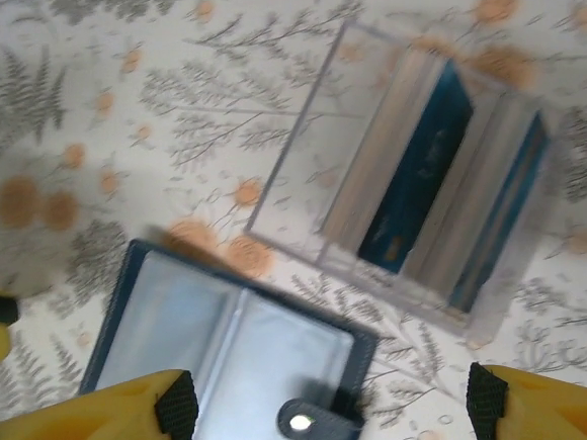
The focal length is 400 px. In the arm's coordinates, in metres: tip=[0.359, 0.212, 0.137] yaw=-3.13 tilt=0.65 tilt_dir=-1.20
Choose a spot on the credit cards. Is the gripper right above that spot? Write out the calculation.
Credit cards: pixel (415, 185)
Spot straight below the gripper: (387, 337)
Offset right in the picture: about 0.020 m
Offset up in the picture: about 0.067 m
Picture right, in the arm's axes = (cos(yaw), sin(yaw)) = (cos(-3.13), sin(-3.13)) = (-1.000, -0.012)
Picture up, in the arm's axes = (-sin(yaw), cos(yaw)) = (0.012, -1.000)
Move = offset right * picture right + offset up * picture up = 0.020 * (-1.000, -0.012) + 0.067 * (0.012, -1.000) = (-0.019, -0.067) m
Goal = tip + move = (0.359, 0.212) + (-0.019, -0.067) = (0.340, 0.145) m
Distance to move = sqrt((-0.019)^2 + (-0.067)^2) = 0.070 m
Lined up (within 0.02 m)? 0.070 >= 0.02, so no
